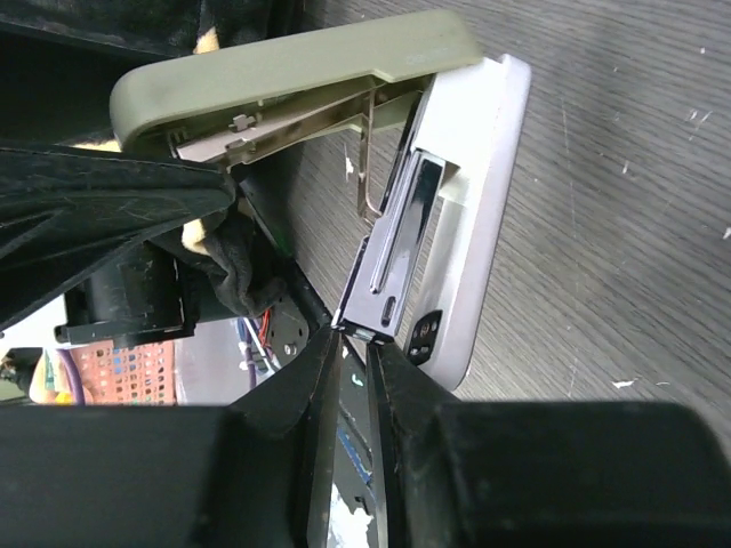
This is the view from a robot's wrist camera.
In camera coordinates, the point at 600,175 has a depth of 15.0 cm.
In the real scene, the point at 399,226 and the point at 585,18 are separated by 10.3 cm, point to point.
The image puts the point at 399,226 at a depth of 11.6 cm.
In camera coordinates, the point at 177,201 has a depth of 11.0 cm.
distance from the point at 474,104 to the point at 600,175 is roughly 5.6 cm
